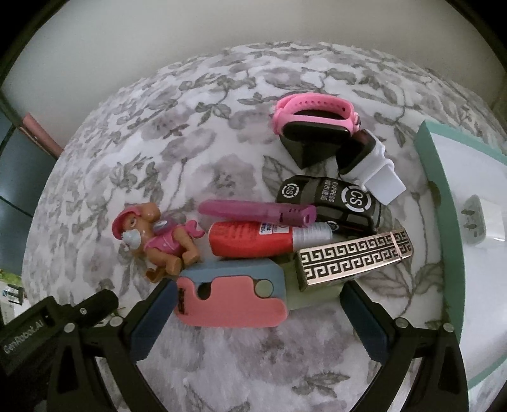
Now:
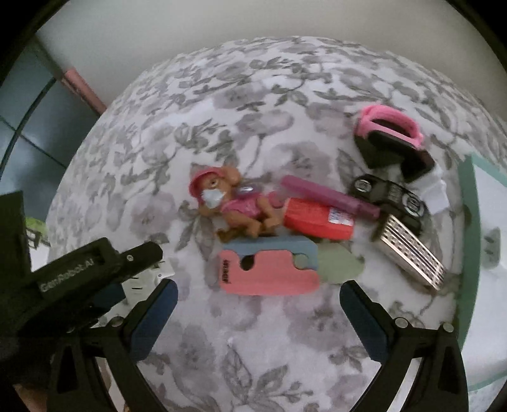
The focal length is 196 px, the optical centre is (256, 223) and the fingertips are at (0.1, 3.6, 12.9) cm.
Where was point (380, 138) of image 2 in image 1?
[299, 130]
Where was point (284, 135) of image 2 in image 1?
[206, 155]
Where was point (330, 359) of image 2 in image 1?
[293, 391]
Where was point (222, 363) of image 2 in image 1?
[185, 403]
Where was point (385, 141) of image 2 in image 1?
[307, 131]
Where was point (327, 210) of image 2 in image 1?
[256, 228]
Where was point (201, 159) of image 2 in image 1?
[131, 198]
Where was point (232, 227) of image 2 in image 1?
[158, 265]
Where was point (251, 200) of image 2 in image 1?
[168, 234]
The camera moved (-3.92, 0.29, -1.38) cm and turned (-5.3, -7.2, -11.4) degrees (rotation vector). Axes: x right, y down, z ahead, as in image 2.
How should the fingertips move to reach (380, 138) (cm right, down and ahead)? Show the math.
In image 1: (299, 130)
Lens distortion: too large to triangulate
Estimated depth ≈ 11.0 cm
Right of the camera ≈ 8.8 cm
Down from the camera ≈ -6.1 cm
From the fingertips = (right, down, depth) − fingertips = (8.8, -6.1, 11.0) − (0.1, 3.6, 12.9) = (8.7, -9.7, -1.9) cm
Is that point where the fingertips would close? no
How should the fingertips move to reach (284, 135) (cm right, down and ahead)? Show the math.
In image 1: (206, 155)
Lens distortion: too large to triangulate
Estimated depth ≈ 18.2 cm
Right of the camera ≈ 2.7 cm
Down from the camera ≈ -8.8 cm
From the fingertips = (right, down, depth) − fingertips = (2.7, -8.8, 18.2) − (0.1, 3.6, 12.9) = (2.6, -12.4, 5.3) cm
Is that point where the fingertips would close? no
